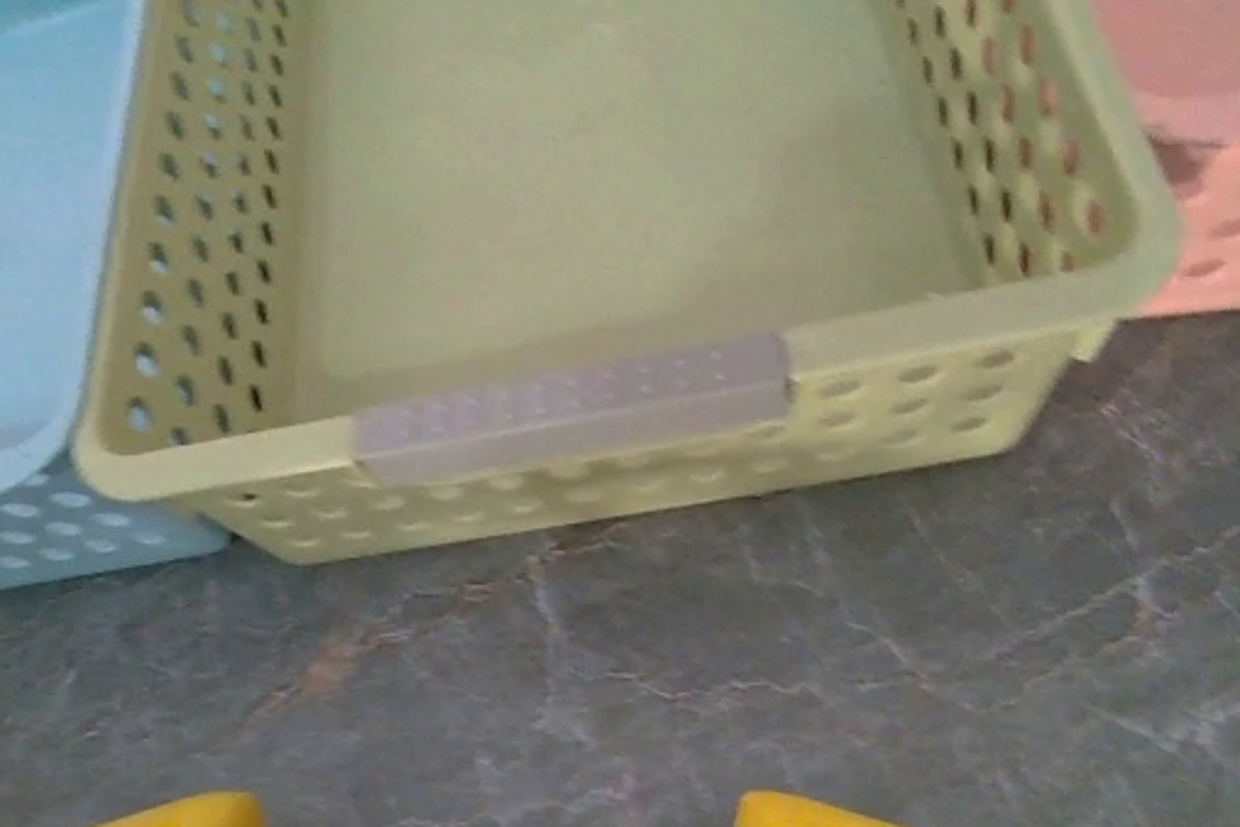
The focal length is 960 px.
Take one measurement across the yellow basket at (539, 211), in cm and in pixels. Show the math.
Physical size ≈ 21.4 cm
Opposite edges: (116, 231), (1177, 231)
Size in the image = 1177 - 116 = 1061 px
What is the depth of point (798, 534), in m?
0.237
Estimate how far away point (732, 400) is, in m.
0.167
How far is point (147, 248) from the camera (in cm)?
23.4
